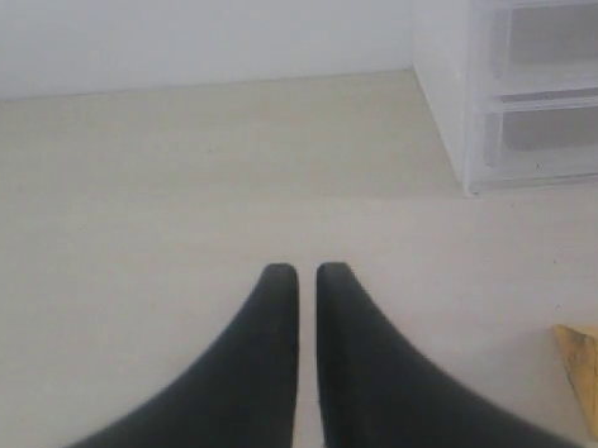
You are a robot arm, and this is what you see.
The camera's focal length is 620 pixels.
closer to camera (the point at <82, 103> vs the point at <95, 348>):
The point at <95, 348>.
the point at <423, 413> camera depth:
2.7 inches.
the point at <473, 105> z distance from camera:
16.6 inches.
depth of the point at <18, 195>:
20.1 inches.
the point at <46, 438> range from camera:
12.8 inches.
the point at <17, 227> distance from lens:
18.7 inches.
